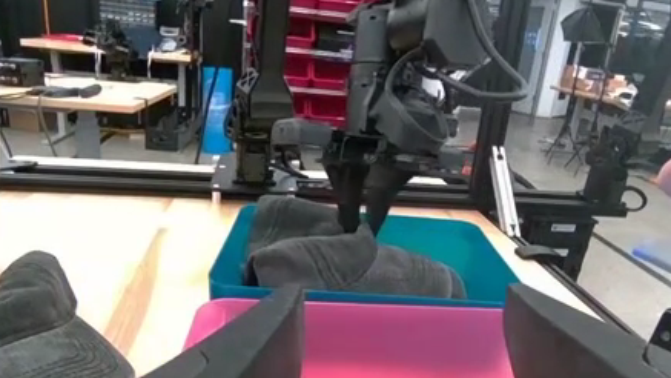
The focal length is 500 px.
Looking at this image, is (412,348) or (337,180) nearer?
(412,348)

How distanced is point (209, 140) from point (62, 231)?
115.91 inches

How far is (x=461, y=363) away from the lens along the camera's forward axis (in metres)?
0.374

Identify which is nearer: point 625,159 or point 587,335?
point 587,335

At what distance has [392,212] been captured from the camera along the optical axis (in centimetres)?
79.0

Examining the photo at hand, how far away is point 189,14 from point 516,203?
402.5 cm

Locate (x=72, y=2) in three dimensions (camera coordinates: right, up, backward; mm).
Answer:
(-2105, 1492, -4191)

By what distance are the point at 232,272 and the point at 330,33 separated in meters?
4.501

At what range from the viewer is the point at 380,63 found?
1.436ft

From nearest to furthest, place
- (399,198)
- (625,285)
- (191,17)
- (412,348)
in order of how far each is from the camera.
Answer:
(412,348), (399,198), (625,285), (191,17)

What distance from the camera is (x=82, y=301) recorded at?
0.467m

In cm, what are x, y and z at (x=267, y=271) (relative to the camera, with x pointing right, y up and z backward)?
(-5.0, -6.2, -37.4)

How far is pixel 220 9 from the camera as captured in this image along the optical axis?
14.655 ft

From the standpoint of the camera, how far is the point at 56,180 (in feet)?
2.513

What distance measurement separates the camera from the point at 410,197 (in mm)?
830

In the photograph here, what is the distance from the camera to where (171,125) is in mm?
2710

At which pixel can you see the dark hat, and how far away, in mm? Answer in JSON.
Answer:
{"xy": [350, 255], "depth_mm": 389}

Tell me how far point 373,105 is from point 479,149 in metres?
0.436
